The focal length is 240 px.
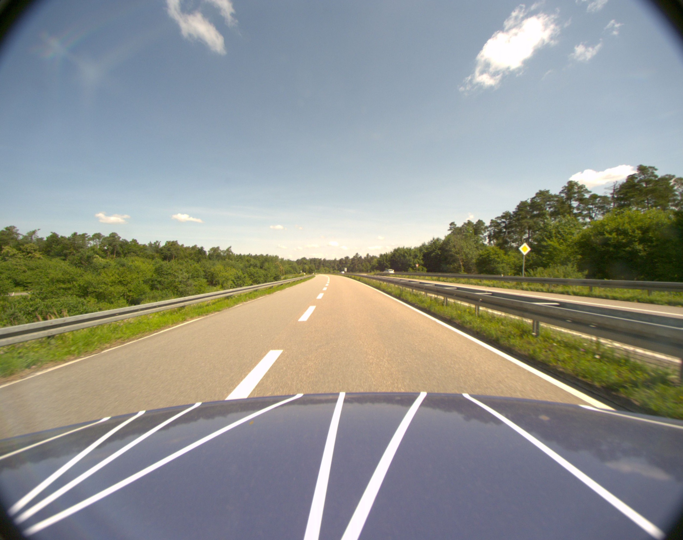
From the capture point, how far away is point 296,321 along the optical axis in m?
8.19

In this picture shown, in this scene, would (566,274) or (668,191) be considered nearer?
(566,274)

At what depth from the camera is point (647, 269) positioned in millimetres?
21924

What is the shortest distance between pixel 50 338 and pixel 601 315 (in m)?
13.9

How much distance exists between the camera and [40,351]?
469 cm

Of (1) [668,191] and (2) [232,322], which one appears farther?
(1) [668,191]

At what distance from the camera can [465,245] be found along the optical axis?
57.9 metres

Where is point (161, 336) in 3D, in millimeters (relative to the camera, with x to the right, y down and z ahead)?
(-5152, 1810, 6830)

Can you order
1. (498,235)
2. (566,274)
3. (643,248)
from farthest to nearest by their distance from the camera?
1. (498,235)
2. (643,248)
3. (566,274)

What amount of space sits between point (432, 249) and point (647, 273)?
153 feet

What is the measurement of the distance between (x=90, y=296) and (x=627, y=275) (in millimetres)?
72778

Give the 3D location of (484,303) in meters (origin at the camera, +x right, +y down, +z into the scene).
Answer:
(3.28, 0.72, 5.55)

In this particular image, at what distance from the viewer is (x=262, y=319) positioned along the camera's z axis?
8750mm

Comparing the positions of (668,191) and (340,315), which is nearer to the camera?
(340,315)

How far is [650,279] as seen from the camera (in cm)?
2189

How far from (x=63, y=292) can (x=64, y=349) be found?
4059 centimetres

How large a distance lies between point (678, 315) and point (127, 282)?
201 ft

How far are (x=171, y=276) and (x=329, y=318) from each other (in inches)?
2233

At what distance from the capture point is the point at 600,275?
90.9 feet

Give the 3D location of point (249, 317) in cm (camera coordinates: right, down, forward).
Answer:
(-358, 172, 924)

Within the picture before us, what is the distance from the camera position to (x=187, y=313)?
8861mm

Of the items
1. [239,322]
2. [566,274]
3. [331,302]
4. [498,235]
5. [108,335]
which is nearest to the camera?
[108,335]

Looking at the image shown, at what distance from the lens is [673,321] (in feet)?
20.4
